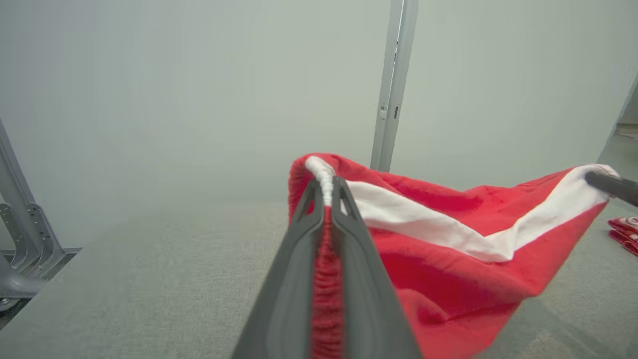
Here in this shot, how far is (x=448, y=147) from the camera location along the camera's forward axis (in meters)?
0.803

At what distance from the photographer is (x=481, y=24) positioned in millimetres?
665

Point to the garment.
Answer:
[448, 259]

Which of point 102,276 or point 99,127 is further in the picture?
point 99,127

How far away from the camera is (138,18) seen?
53.4 centimetres

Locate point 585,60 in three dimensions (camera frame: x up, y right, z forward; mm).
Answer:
(354, 867, 748)

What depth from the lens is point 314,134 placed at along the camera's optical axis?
71.4 centimetres

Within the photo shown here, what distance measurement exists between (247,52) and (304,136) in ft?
0.861

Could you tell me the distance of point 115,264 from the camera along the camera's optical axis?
0.302 meters

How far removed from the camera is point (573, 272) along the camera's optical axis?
0.305 metres

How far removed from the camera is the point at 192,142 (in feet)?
2.178

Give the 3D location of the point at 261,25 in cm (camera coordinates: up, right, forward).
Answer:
(34.9, -14.3, 58.5)

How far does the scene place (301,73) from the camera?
64.2 cm

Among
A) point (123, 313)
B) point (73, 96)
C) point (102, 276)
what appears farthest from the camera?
point (73, 96)

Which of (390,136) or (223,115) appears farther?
(390,136)

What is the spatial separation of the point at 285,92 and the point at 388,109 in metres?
0.303

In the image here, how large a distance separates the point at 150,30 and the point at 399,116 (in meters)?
0.685

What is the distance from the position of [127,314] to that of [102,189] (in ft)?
2.029
